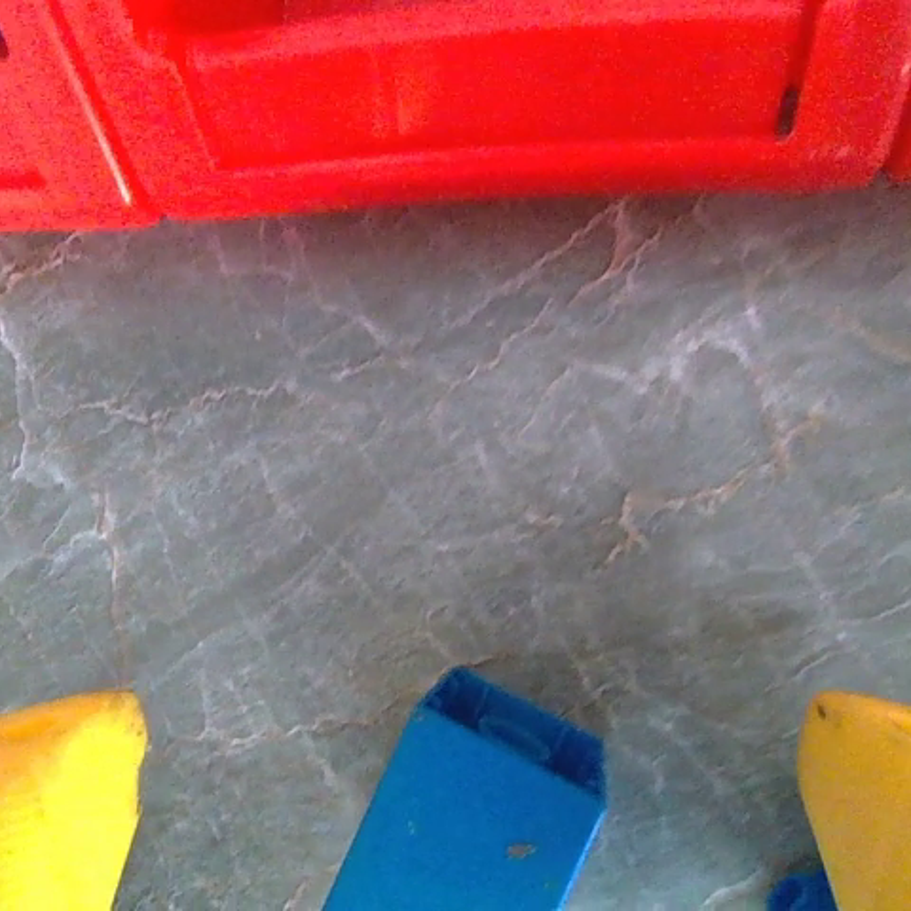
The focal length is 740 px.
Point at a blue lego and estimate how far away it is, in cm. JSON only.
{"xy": [486, 811], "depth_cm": 10.9}
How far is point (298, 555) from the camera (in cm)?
15.0
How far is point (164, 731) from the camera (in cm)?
15.1
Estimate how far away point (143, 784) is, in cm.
15.1
